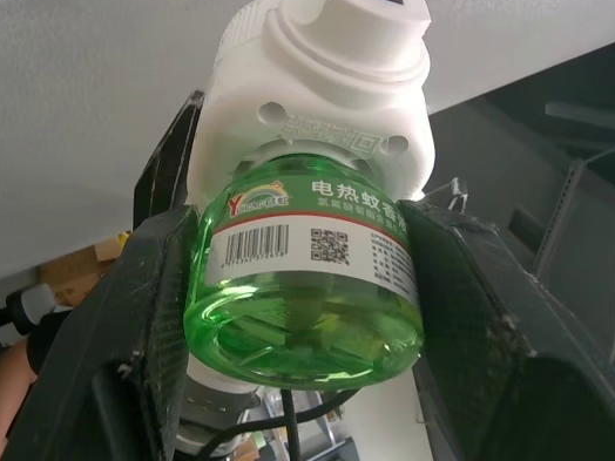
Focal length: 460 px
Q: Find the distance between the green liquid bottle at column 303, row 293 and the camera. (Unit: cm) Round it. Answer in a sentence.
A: The range from the camera to the green liquid bottle at column 303, row 293 is 7 cm.
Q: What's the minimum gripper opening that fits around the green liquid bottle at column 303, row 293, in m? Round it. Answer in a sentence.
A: The width across the green liquid bottle at column 303, row 293 works out to 0.04 m.
